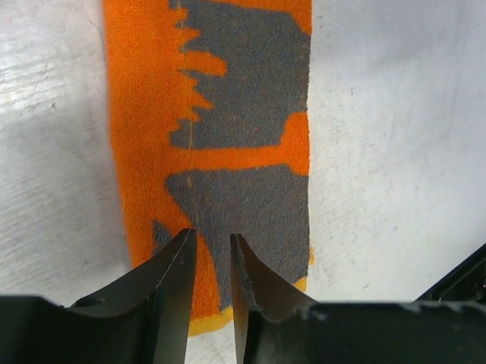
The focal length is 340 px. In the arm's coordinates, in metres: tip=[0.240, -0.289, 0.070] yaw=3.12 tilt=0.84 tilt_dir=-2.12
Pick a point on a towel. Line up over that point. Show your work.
Towel: at (209, 64)
Where the gripper would land: (174, 216)
Offset right in the image ≈ 0.021 m
Offset up in the image ≈ 0.082 m
Image right, in the arm's axes = (cos(yaw), sin(yaw)) = (cos(3.12), sin(3.12)) = (-1.000, 0.022)
Image up, in the arm's axes = (-sin(yaw), cos(yaw)) = (-0.022, -1.000)
Move = offset right × image right + offset up × image up = 0.021 × (-1.000, 0.022) + 0.082 × (-0.022, -1.000) = (-0.023, -0.082) m
Target = tip + move = (0.240, -0.289) + (-0.023, -0.082) = (0.217, -0.371) m
Distance to move = √((-0.023)² + (-0.082)²) = 0.085 m
Already lined up (within 0.02 m)? 0.085 ≥ 0.02, so no
